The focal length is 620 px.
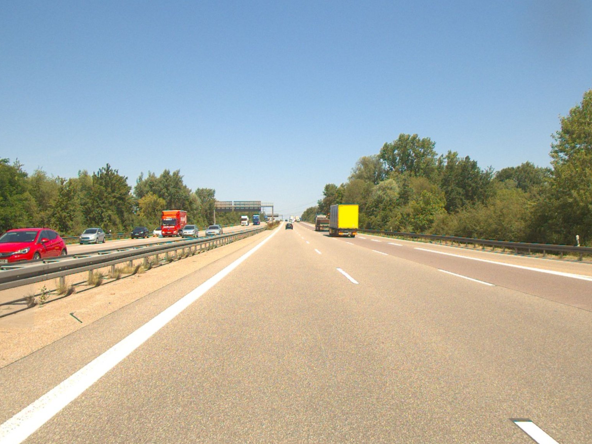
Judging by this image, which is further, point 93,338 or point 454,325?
point 454,325

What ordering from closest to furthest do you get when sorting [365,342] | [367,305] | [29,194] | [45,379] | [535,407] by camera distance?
[535,407]
[45,379]
[365,342]
[367,305]
[29,194]

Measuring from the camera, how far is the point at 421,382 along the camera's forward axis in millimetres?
6171

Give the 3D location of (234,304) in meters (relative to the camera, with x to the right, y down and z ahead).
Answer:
(-1.20, 1.52, 12.10)

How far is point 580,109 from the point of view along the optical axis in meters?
39.7

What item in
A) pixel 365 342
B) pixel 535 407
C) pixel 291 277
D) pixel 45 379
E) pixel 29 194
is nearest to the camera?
pixel 535 407

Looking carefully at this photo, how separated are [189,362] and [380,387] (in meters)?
2.30

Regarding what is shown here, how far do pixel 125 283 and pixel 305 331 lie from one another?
28.3ft

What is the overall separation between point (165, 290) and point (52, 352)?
23.3ft

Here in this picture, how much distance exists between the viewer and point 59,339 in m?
8.30

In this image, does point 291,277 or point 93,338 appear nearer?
point 93,338

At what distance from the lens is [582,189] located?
36.7 meters

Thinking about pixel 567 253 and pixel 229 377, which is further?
pixel 567 253

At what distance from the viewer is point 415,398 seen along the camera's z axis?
5.61 m

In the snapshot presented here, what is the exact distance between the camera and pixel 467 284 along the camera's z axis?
55.8 ft

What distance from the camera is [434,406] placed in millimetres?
5340

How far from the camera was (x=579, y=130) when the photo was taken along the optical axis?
39428 millimetres

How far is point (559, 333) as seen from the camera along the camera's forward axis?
9205 millimetres

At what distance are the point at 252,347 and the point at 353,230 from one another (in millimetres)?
70577

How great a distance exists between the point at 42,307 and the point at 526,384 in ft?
29.1

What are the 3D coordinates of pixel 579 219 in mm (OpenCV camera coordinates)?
(18370, -172, 39976)

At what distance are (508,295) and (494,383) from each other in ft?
28.0

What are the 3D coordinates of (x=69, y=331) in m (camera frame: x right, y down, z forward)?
(-3.24, 1.49, 8.96)
